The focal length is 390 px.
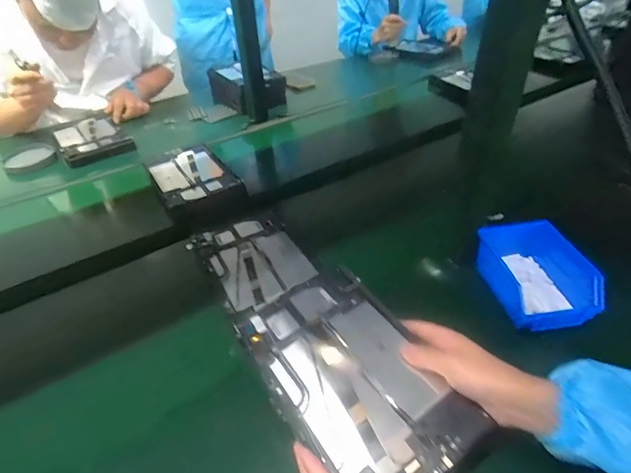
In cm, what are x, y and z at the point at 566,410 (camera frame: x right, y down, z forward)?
(21.0, 14.6, 32.5)

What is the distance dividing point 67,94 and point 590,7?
2115 mm

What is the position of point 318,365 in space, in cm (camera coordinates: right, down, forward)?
(0.3, 13.5, 40.3)

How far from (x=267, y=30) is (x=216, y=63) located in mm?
307

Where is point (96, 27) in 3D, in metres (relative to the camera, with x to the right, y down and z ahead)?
(-0.606, -0.578, 1.070)

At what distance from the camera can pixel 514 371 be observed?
350 mm

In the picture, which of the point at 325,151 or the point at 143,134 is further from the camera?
the point at 325,151

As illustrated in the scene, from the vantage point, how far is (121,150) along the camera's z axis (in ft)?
3.16

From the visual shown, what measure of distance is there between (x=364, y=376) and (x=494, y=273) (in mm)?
254

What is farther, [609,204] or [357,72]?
[357,72]

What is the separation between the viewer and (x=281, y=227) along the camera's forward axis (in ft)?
2.21

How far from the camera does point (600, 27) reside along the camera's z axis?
5.851 ft

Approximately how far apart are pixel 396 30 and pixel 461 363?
52.95 inches

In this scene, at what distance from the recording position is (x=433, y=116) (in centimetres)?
143.1

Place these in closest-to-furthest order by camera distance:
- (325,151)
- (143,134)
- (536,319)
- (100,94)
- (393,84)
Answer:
(536,319) < (143,134) < (100,94) < (393,84) < (325,151)

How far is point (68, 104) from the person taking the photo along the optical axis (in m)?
1.16

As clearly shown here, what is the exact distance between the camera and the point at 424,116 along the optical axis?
1.49m

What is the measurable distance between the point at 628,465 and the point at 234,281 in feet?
1.54

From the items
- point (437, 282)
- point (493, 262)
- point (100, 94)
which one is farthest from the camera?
point (100, 94)

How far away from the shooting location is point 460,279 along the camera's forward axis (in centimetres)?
57.4

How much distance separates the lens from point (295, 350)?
416 mm

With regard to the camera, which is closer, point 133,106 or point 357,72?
point 133,106

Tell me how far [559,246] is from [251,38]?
0.79 m
